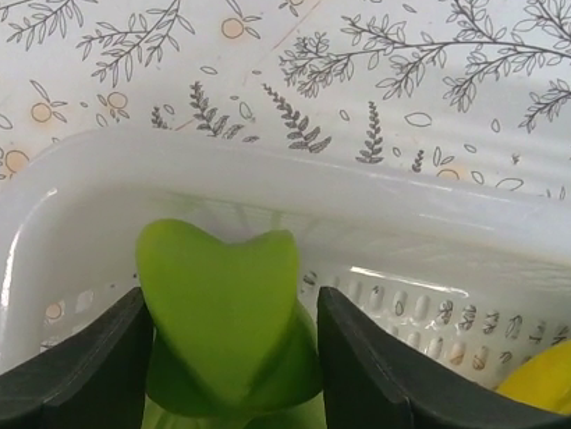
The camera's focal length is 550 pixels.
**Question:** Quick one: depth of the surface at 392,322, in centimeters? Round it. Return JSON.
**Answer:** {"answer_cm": 23}

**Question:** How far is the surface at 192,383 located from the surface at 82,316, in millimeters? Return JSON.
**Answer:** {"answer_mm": 50}

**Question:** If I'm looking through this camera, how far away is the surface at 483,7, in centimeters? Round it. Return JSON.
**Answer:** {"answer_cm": 22}

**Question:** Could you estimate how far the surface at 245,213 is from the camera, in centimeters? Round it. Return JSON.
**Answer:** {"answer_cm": 13}

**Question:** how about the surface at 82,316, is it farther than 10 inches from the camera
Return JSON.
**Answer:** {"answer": false}

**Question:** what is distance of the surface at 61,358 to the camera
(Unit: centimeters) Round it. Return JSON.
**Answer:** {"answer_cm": 9}

